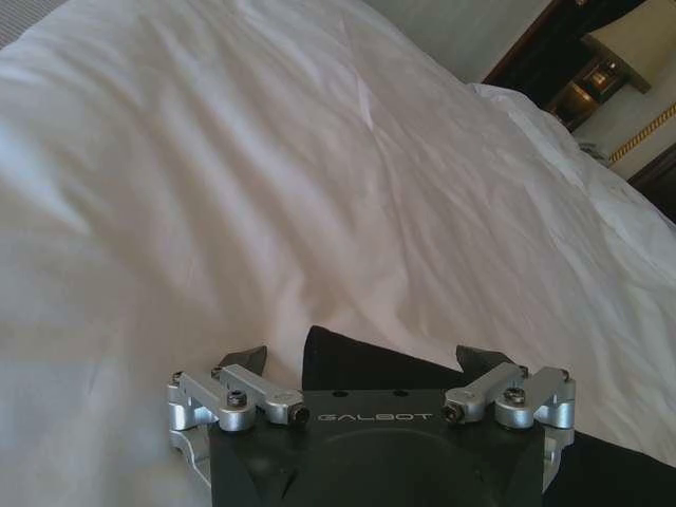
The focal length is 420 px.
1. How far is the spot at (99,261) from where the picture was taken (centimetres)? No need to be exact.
18 cm
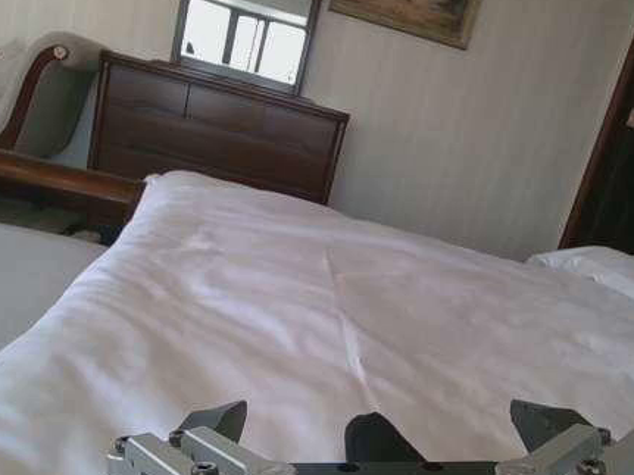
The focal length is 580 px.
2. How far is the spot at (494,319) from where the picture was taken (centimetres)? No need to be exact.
82 cm
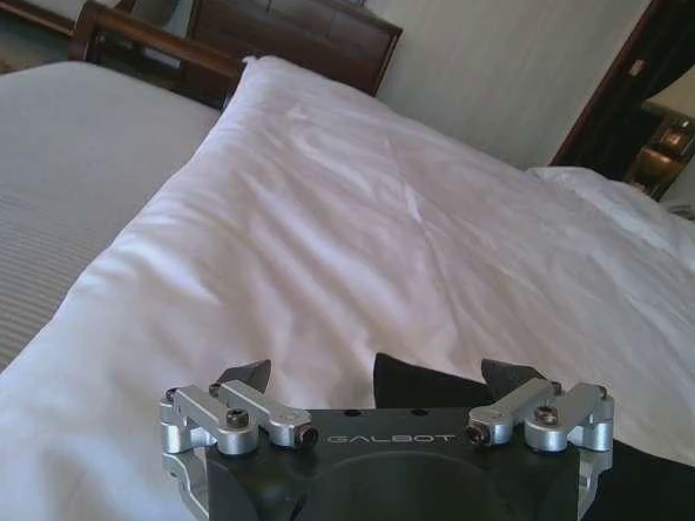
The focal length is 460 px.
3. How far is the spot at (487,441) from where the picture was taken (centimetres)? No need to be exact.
13 cm
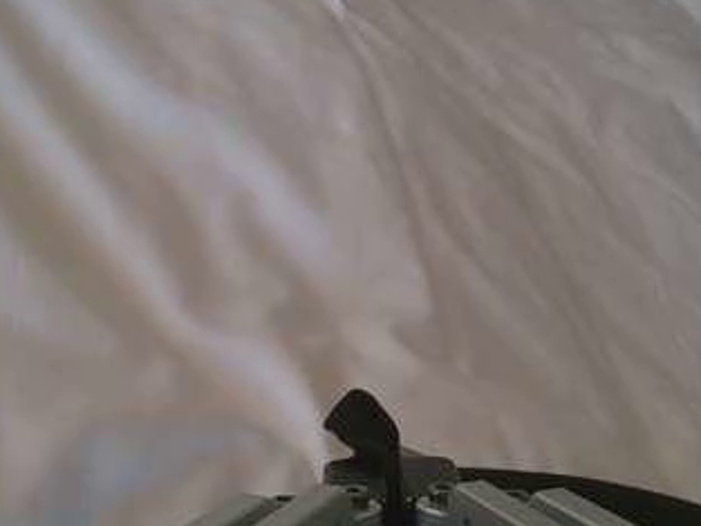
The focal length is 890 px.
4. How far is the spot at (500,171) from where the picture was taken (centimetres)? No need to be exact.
47 cm
